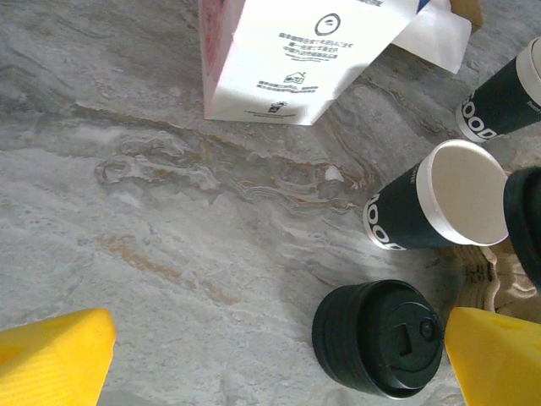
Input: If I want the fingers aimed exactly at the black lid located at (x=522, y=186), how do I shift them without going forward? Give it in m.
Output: Right 0.14 m / up 0.00 m.
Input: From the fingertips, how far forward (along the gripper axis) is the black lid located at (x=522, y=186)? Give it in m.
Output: Approximately 0.10 m.
